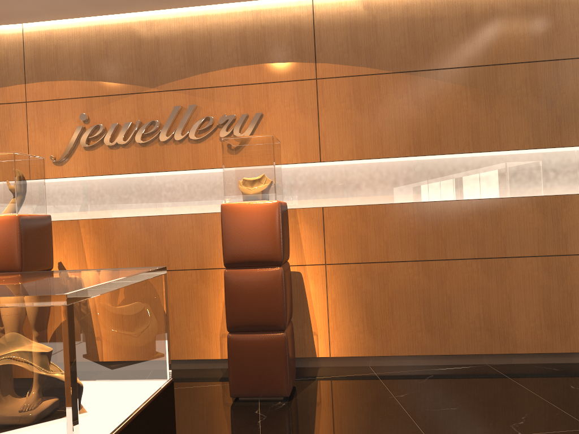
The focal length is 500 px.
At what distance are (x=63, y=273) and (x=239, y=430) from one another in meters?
2.10

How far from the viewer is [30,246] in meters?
4.07

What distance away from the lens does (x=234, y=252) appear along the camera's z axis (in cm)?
375

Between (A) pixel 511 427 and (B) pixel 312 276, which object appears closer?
(A) pixel 511 427

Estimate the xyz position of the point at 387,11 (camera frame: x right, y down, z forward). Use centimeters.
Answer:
(86, -181, 442)

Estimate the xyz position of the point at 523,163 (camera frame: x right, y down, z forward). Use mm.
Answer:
(2006, -459, 4303)

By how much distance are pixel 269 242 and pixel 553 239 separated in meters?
2.47

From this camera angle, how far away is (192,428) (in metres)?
3.34

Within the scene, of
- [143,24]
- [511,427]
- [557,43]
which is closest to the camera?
[511,427]

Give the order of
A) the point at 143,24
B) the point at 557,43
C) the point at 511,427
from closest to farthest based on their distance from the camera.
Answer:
the point at 511,427
the point at 557,43
the point at 143,24

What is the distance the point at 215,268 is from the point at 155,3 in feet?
7.90

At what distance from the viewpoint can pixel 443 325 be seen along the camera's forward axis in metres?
4.38

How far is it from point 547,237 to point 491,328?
0.91 metres

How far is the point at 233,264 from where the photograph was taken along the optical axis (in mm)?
3763

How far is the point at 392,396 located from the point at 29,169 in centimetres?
343

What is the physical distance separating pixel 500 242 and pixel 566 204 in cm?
63

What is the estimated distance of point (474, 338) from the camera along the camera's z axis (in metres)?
4.35

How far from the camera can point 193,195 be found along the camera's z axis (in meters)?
4.63

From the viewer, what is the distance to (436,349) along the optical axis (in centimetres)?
438

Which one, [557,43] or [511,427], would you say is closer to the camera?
[511,427]

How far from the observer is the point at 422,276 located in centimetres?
440

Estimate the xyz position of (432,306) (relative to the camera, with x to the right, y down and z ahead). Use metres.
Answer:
(1.25, 0.78, 4.39)

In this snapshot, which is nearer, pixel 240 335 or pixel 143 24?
pixel 240 335
